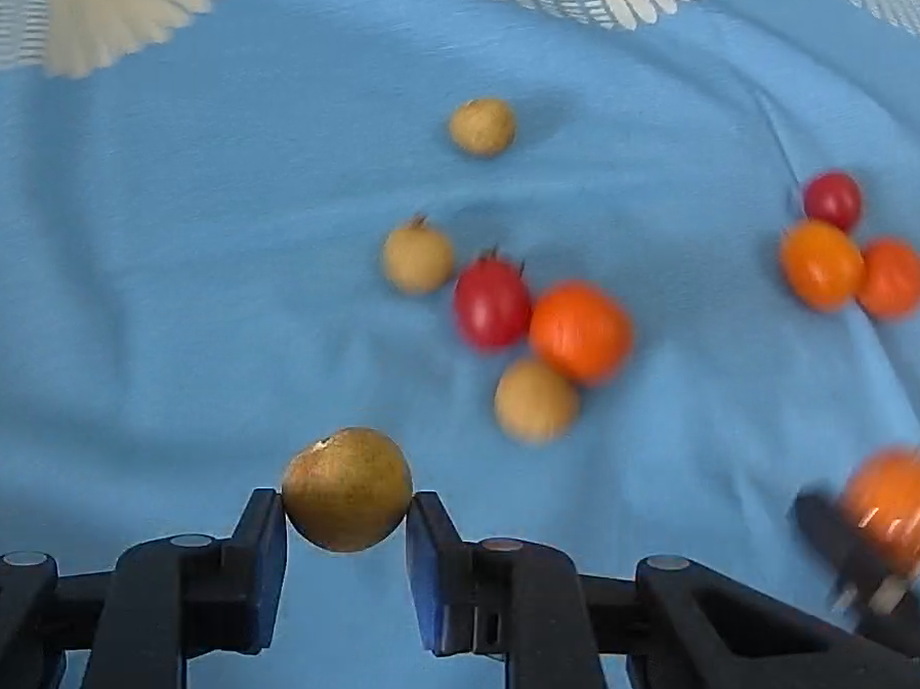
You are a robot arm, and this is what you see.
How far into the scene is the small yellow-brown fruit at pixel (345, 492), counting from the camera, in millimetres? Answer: 127 mm.
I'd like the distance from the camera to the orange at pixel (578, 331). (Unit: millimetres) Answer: 250 mm.
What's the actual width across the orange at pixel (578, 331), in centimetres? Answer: 3.6 cm.
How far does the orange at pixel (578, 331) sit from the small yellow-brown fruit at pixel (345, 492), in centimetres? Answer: 14.7 cm.
